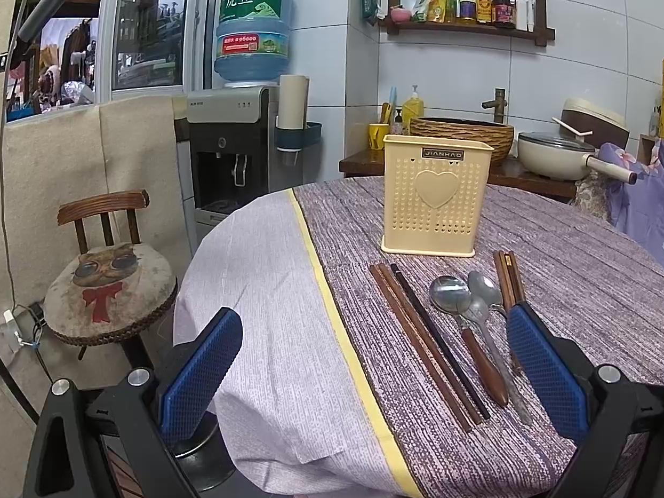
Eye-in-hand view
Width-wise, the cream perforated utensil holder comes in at 13 cm.
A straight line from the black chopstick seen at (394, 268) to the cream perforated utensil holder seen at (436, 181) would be 12 cm long.
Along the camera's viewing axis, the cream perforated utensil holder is 41 cm out.
